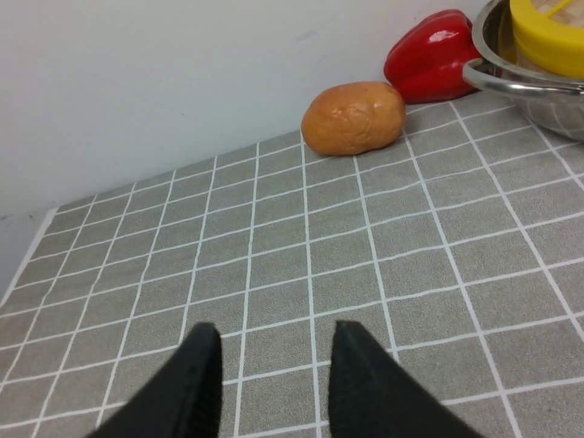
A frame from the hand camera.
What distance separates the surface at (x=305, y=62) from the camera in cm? 52.5
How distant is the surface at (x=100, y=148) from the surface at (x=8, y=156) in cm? 9.6
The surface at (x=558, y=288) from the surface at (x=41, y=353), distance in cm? 35.3
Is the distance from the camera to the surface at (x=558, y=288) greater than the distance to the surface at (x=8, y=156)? No.
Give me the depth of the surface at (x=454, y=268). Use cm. 35.0
